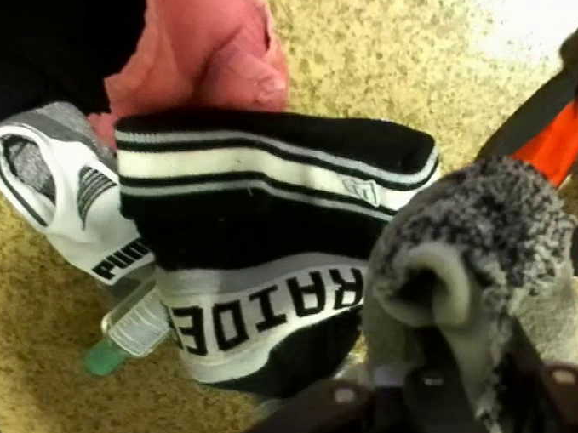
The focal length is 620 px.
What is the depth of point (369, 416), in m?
0.121
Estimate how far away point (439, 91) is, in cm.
40.9
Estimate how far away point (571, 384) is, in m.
0.126
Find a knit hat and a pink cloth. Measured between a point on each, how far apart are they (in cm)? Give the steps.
Knit hat: pixel (264, 192), depth ~ 37.9 cm
Pink cloth: pixel (207, 62), depth ~ 37.9 cm
Offset across the image ~ 8.6 cm
Depth offset = 37.9 - 37.9 = 0.0 cm
Total distance = sqrt(offset across the image**2 + depth offset**2) = sqrt(8.6**2 + 0.0**2) = 8.6 cm
